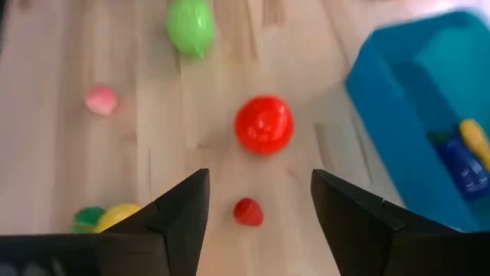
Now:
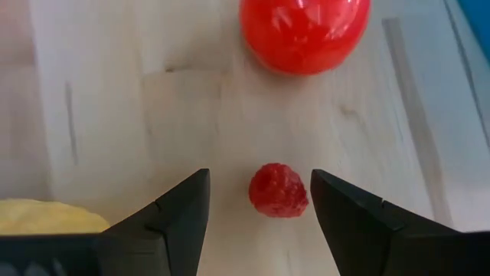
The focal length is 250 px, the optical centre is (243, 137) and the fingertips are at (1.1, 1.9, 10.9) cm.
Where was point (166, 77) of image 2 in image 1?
[197, 151]
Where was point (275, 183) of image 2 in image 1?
[245, 207]
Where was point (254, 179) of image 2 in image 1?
[236, 206]
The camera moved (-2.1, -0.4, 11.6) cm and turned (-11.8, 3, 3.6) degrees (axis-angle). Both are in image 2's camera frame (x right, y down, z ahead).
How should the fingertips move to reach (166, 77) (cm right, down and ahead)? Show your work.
In image 1: (197, 151)
Lens distortion: small
Without the rotation = (197, 151) rotated by (11.8, -3, -3.6) degrees = (182, 102)
Parallax in y = 102 − 77 = 25 px
Pixels from centre = 102 − 137 = -35 px
Depth = (focal length × move down − pixels from centre × move ahead) ÷ parallax = (250 × (-0.4) − (-35) × 11.6) ÷ 25 = (-100 − (-406)) ÷ 25 = 306 ÷ 25 = 12.2 cm
Right of the camera = (x − centre x) × depth ÷ focal length = (166 − 243) × 12.2 ÷ 250 = -3.8 cm
Down from the camera = (y − centre y) × depth ÷ focal length = (77 − 137) × 12.2 ÷ 250 = -2.9 cm
From the fingertips = (right, down, depth) − fingertips = (-3.8, -2.9, 12.2) − (1.1, 1.9, 10.9) = (-4.9, -4.8, 1.3) cm
Would the fingertips close on that exact spot? no
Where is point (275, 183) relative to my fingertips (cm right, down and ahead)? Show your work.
In image 1: (245, 207)
Lens distortion: small
Without the rotation = (245, 207) rotated by (11.8, -3, -3.6) degrees = (235, 154)
Parallax in x = 235 − 275 = -40 px
Pixels from centre = 235 − 243 = -8 px
Depth = (focal length × move right − pixels from centre × move ahead) ÷ parallax = (250 × (-2.1) − (-8) × 11.6) ÷ (-40) = (-525 − (-92.8)) ÷ (-40) = -432.2 ÷ (-40) = 10.8 cm
Right of the camera = (x − centre x) × depth ÷ focal length = (275 − 243) × 10.8 ÷ 250 = 1.4 cm
Down from the camera = (y − centre y) × depth ÷ focal length = (183 − 137) × 10.8 ÷ 250 = 2.0 cm
From the fingertips = (right, down, depth) − fingertips = (1.4, 2.0, 10.8) − (1.1, 1.9, 10.9) = (0.3, 0.1, -0.1) cm
Would the fingertips close on that exact spot? yes
